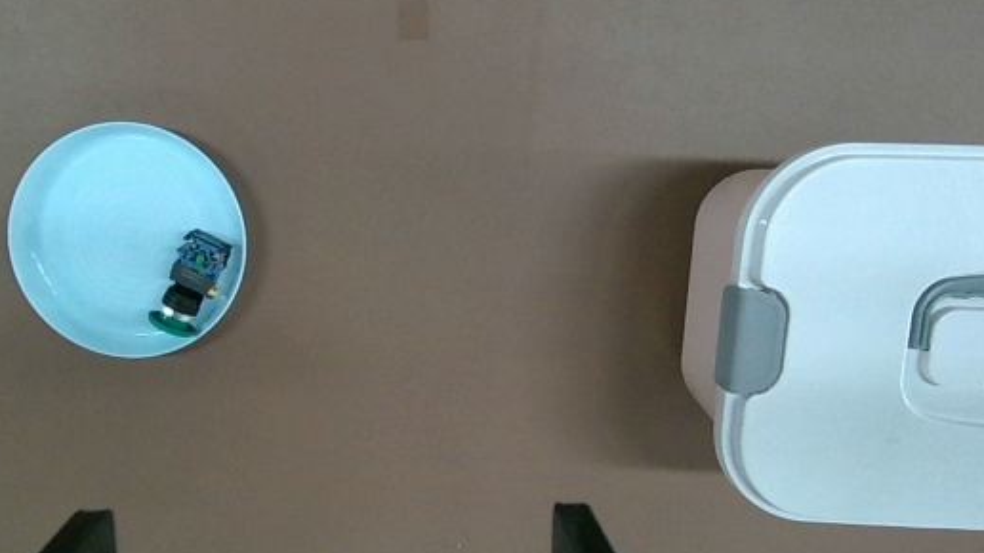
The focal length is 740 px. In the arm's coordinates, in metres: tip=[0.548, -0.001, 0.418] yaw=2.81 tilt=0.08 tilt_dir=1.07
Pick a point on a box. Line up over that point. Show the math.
Box: pixel (857, 346)
Going straight down, the gripper lands at: (379, 229)
Offset right in the image ≈ 0.288 m
Offset up in the image ≈ -0.053 m
Image right, in the arm's axes = (cos(yaw), sin(yaw)) = (cos(2.81), sin(2.81)) = (-0.946, 0.326)
Image up, in the arm's axes = (-sin(yaw), cos(yaw)) = (-0.326, -0.946)
Move = offset right × image right + offset up × image up = 0.288 × (-0.946, 0.326) + (-0.053) × (-0.326, -0.946) = (-0.255, 0.144) m
Target = tip + move = (0.548, -0.001) + (-0.255, 0.144) = (0.293, 0.143) m
Distance to move = √((-0.255)² + 0.144²) = 0.293 m
Lined up before moving (within 0.02 m)? 0.293 ≥ 0.02, so no
